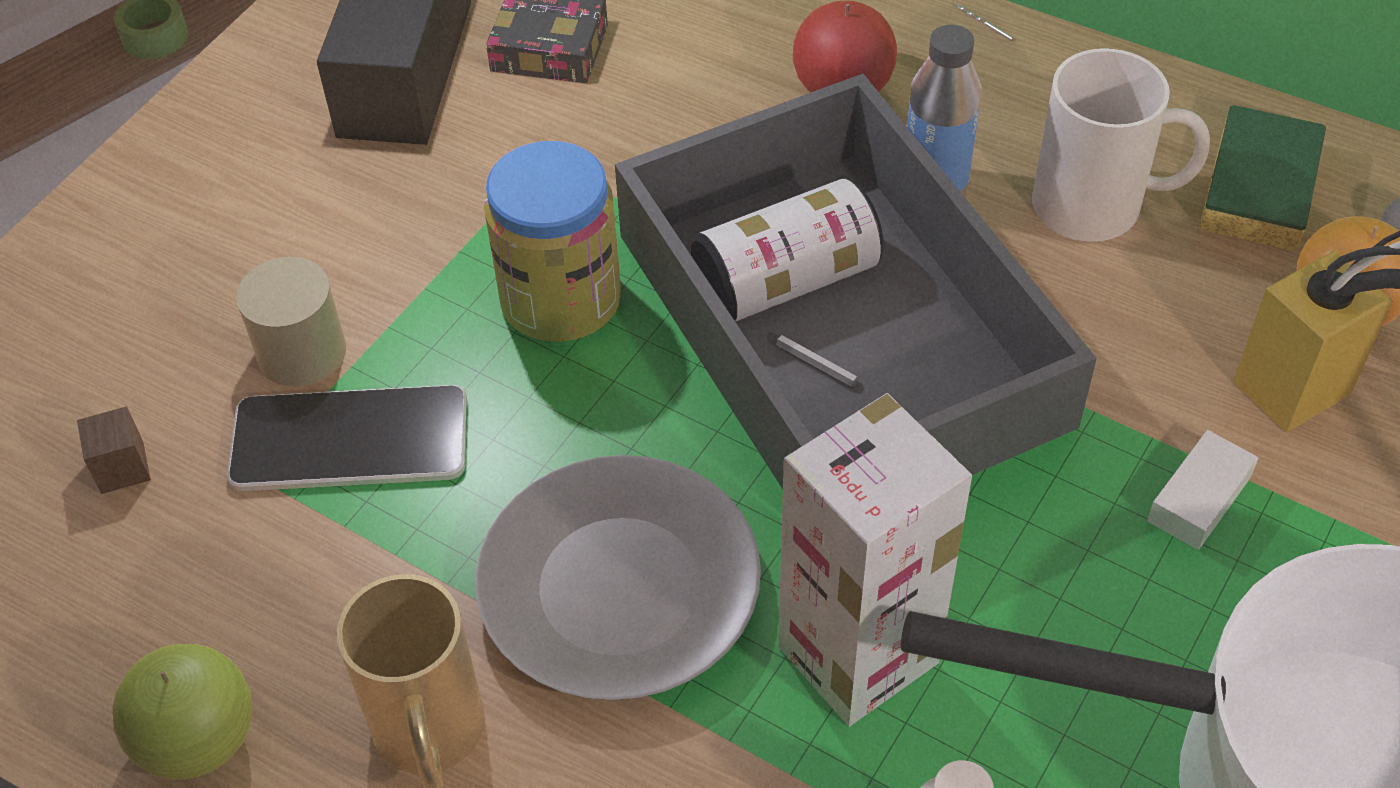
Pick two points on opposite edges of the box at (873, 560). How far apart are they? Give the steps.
Actual span ≈ 9.8 cm
Edges: (781, 544), (953, 575)
Apparent span = √((953 - 781)² + (575 - 544)²) = 175 px
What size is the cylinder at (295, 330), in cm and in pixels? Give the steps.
Actual span ≈ 8.8 cm
Edges: (272, 259), (313, 382)
Apparent span = √((313 - 272)² + (382 - 259)²) = 130 px
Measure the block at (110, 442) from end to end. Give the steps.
Actual span ≈ 5.1 cm
Edges: (103, 413), (123, 487)
Apparent span = √((123 - 103)² + (487 - 413)²) = 77 px
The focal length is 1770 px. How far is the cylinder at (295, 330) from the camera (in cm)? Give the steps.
Distance from the camera = focal length · actual span / apparent span = 1770 · 8.8 / 130 = 119.8 cm
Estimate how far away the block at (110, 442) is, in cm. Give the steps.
Distance from the camera = focal length · actual span / apparent span = 1770 · 5.1 / 77 = 117.2 cm
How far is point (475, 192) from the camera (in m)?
1.329
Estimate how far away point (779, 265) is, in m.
1.203
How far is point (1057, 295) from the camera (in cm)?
125.6
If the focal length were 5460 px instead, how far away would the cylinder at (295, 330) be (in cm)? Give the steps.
Distance from the camera = focal length · actual span / apparent span = 5460 · 8.8 / 130 = 369.6 cm
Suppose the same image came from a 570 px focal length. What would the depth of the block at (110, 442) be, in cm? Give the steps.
Distance from the camera = focal length · actual span / apparent span = 570 · 5.1 / 77 = 37.8 cm
